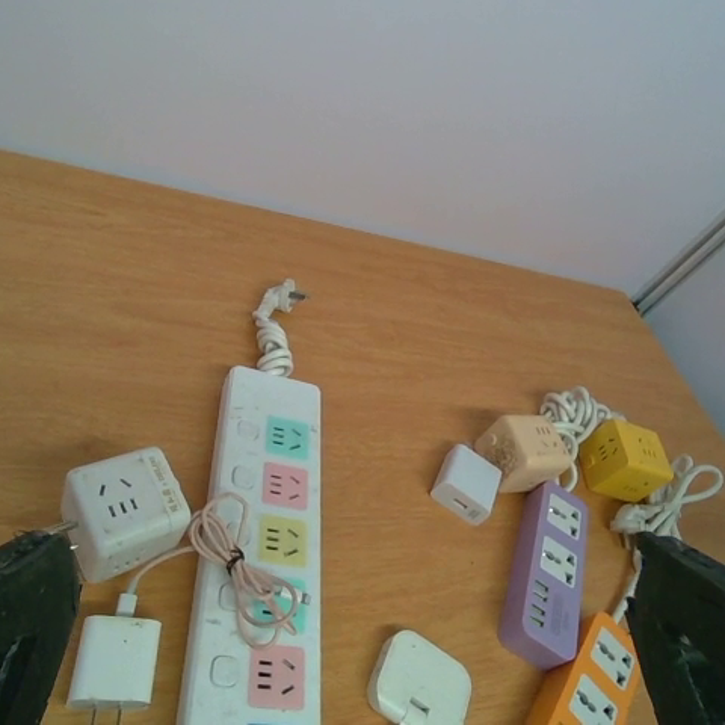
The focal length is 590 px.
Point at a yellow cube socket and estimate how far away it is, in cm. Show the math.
Position in the image: (624, 461)
Opposite edges: (605, 420), (638, 498)
Apparent size = sqrt((638 - 605)^2 + (498 - 420)^2) = 85 px
True size: about 8.5 cm
Distance from the camera = focal length * true size / apparent size = 590 * 8.5 / 85 = 59.0 cm
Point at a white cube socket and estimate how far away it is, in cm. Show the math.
Position in the image: (465, 487)
Opposite edges: (442, 467), (493, 502)
Apparent size = sqrt((493 - 442)^2 + (502 - 467)^2) = 62 px
True size: about 5.2 cm
Distance from the camera = focal length * true size / apparent size = 590 * 5.2 / 62 = 49.5 cm
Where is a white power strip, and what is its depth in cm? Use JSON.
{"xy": [268, 437], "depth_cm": 44.6}
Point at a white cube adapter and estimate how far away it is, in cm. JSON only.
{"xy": [419, 686], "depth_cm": 38.7}
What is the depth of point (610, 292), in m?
0.931
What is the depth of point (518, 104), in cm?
64.6
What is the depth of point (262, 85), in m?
0.569
